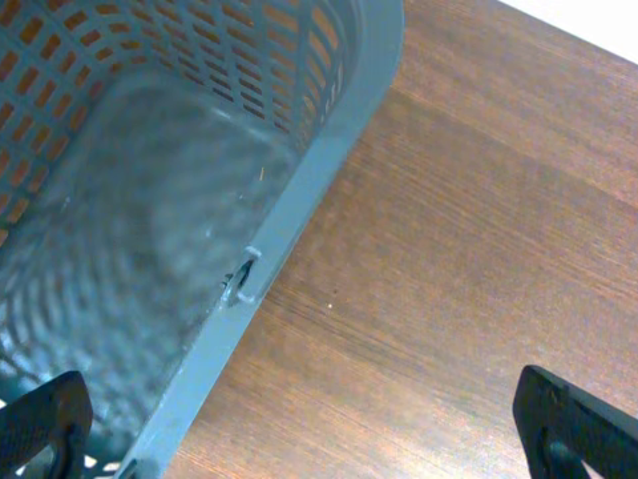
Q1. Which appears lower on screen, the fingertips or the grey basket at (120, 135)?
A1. The fingertips.

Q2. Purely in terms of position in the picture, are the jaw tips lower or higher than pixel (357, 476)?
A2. Higher.

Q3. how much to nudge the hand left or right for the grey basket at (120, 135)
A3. Left: 196 mm.

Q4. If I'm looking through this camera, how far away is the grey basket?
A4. 452 mm.

